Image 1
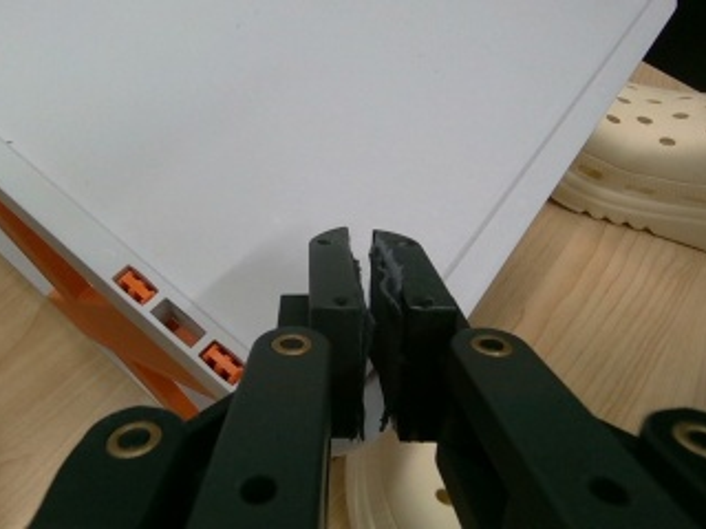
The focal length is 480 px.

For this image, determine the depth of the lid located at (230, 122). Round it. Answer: 5 inches
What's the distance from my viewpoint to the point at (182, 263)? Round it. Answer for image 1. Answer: 4 inches
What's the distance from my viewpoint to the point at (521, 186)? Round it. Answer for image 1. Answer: 5 inches
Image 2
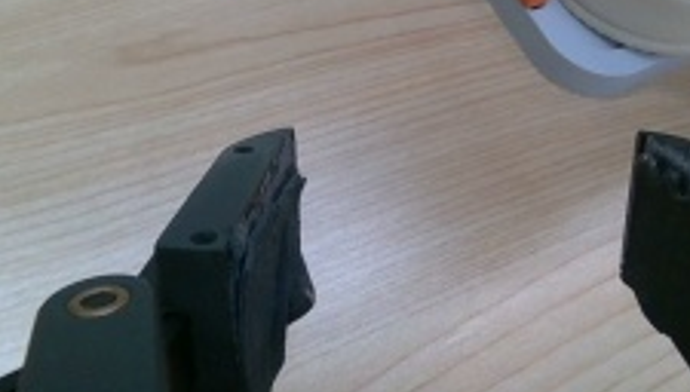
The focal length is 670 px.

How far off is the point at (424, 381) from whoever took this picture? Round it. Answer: 6 inches
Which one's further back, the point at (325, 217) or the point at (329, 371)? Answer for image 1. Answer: the point at (325, 217)
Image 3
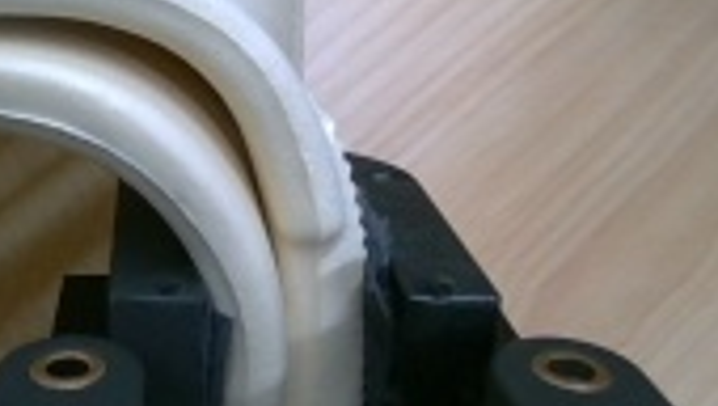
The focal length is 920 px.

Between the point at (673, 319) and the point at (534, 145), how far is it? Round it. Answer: 2 inches
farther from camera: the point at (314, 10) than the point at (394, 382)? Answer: yes
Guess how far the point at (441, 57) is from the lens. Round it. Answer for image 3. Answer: 9 inches
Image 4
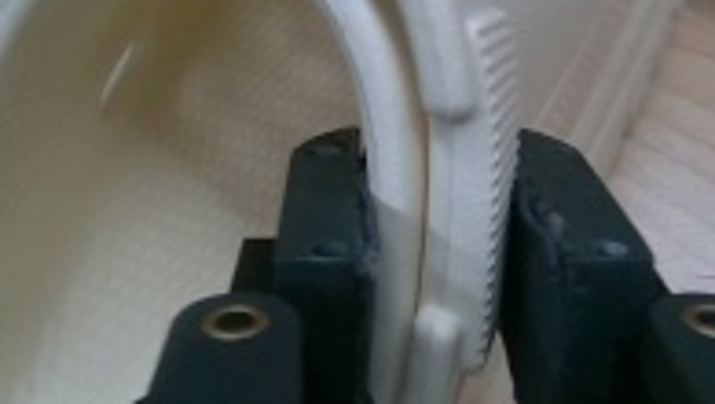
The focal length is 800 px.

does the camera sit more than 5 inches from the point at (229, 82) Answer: yes
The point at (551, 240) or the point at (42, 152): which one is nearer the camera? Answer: the point at (551, 240)
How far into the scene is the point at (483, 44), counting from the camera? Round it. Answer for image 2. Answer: 8 inches
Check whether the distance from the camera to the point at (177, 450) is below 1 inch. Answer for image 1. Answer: no
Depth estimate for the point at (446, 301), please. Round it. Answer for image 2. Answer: 7 inches
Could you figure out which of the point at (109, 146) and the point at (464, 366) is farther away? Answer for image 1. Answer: the point at (109, 146)
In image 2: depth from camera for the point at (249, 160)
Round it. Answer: 4 inches
